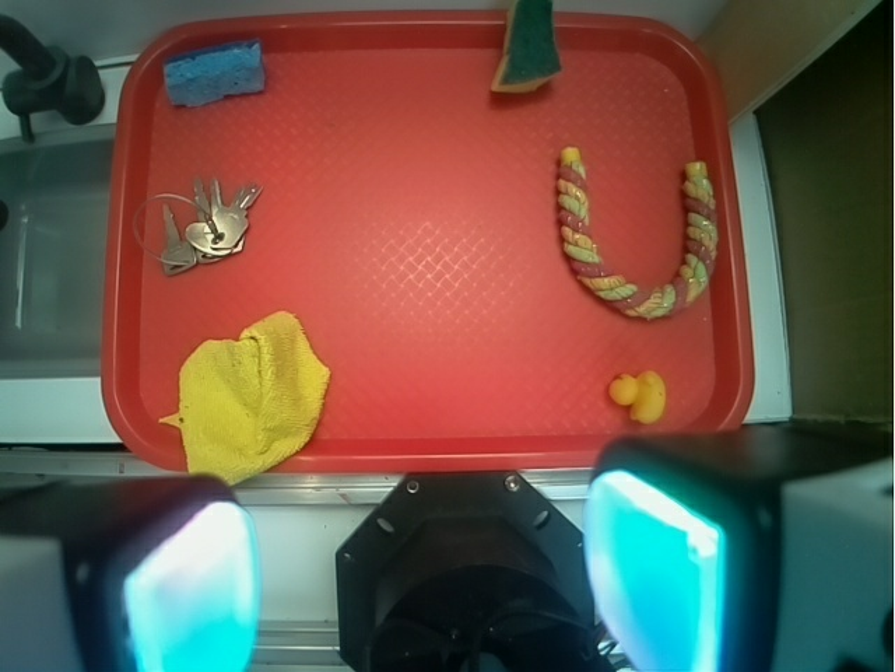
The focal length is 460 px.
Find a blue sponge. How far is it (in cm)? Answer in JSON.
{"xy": [203, 76], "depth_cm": 28.0}
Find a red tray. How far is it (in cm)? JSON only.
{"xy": [406, 231], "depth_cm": 29.5}
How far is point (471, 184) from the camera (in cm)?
29.8
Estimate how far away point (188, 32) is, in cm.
29.1
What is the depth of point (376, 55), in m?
0.305
